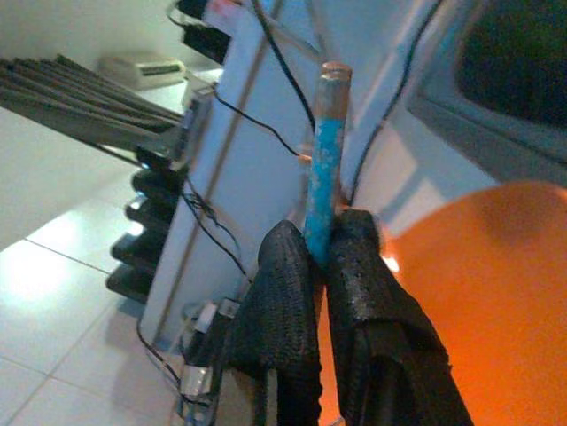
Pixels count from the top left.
i need the depth for pixel <468, 137>

About 9.8 inches.

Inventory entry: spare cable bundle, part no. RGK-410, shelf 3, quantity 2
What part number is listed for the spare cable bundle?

The part number listed is RGK-410.

What depth does the camera see pixel <49, 275> at?

It's about 31.3 inches away.

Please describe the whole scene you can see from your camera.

The view is tilted and a bit blurry, with two dark fingertips in front and a slim, partly blue stick between them. A smooth orange, rounded shape fills the right side, next to a pale bluish surface with dark cables running along it. On the left there is a shiny white tiled floor, a row of dark objects and some grey hanging material.

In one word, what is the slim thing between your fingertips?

Stick

Along the viewing direction, how far away is pixel <340, 231>?

Pixel <340, 231> sits about 3.7 inches away.

Between the point seen at <320, 177> and pixel <375, 112>, what's closest to the camera?

The point seen at <320, 177> is closer.

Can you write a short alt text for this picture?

Dark gripper fingertips in a tilted indoor scene with loose cables and a large orange shape.

